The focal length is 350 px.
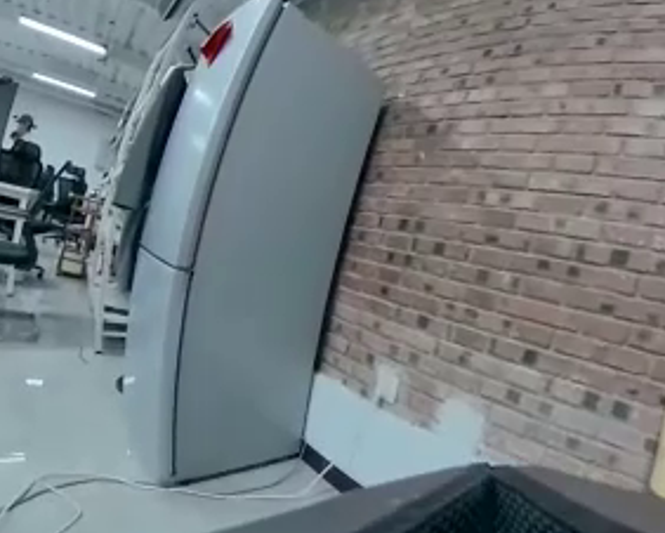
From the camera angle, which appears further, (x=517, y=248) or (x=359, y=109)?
(x=359, y=109)

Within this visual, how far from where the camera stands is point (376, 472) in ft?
3.578

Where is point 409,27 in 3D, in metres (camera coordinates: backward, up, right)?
(-1.437, 1.063, 0.256)

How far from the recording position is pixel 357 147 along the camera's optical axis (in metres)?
1.323

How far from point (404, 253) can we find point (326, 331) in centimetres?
47.2

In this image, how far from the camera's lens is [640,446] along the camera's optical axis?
521mm

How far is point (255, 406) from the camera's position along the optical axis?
1239 millimetres

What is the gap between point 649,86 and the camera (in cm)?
62.7

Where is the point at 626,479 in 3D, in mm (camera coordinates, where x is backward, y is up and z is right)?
(-529, -500, 621)

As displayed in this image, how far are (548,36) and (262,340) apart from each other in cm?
135.2

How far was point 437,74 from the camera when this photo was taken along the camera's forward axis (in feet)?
4.052

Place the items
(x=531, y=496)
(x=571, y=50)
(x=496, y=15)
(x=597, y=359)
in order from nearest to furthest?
(x=531, y=496), (x=597, y=359), (x=571, y=50), (x=496, y=15)

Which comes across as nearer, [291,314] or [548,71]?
[548,71]

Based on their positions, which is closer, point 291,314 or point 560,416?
point 560,416

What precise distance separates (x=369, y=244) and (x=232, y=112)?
24.45 inches

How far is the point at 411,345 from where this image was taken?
109.7cm

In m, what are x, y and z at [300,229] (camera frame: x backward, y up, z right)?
(-1.250, 0.120, -0.106)

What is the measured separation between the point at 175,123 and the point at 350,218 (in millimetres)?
738

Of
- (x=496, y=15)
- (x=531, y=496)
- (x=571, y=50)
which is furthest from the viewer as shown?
(x=496, y=15)

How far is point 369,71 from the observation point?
1.276 meters

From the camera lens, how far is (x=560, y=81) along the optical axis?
0.840 meters

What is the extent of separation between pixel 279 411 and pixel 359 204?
0.827 m

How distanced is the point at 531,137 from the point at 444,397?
81.2 centimetres
